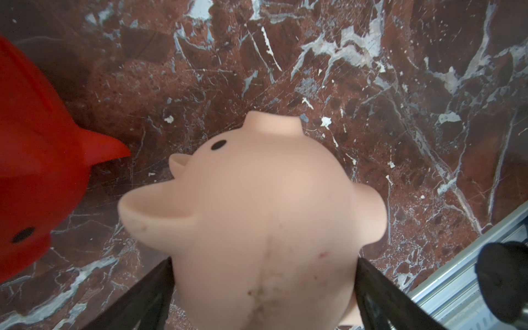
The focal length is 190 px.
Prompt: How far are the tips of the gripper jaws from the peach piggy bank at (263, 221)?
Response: Approximately 1.7 in

